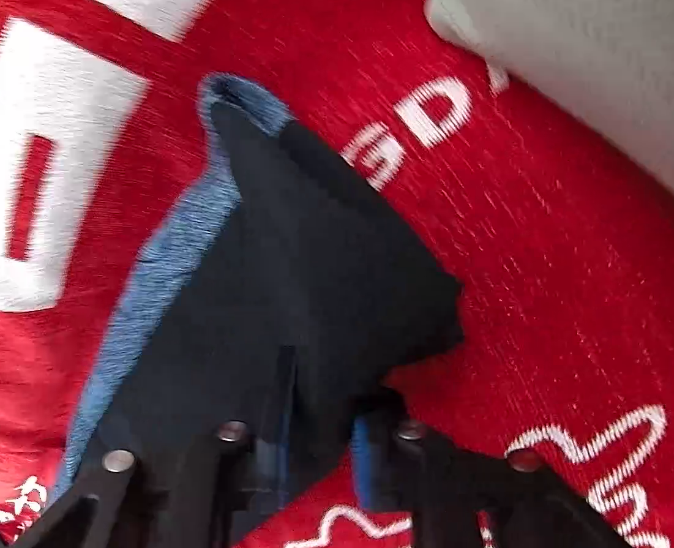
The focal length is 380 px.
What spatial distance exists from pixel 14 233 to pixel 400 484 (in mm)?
231

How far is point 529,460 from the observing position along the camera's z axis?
0.069 m

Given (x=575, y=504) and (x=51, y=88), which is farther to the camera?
(x=51, y=88)

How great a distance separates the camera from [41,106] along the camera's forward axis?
0.124 meters

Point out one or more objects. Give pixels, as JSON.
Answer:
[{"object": "blue-grey band", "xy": [181, 262]}, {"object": "pants", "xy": [303, 262]}]

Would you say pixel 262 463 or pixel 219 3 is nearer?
pixel 262 463

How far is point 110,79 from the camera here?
13.8 centimetres

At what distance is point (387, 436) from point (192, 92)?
0.173 m

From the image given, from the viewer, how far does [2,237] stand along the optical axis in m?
0.157

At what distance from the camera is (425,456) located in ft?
0.238

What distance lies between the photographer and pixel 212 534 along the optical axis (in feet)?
0.171

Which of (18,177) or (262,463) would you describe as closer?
(262,463)

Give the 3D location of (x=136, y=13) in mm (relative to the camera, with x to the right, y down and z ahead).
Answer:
(-88, -116, 120)

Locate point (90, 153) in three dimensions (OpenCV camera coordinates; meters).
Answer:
(-0.127, -0.063, 0.158)

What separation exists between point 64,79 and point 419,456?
0.200m

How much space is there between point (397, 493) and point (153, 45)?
19.3cm

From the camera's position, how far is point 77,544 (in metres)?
0.047

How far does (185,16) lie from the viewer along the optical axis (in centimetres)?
13.2
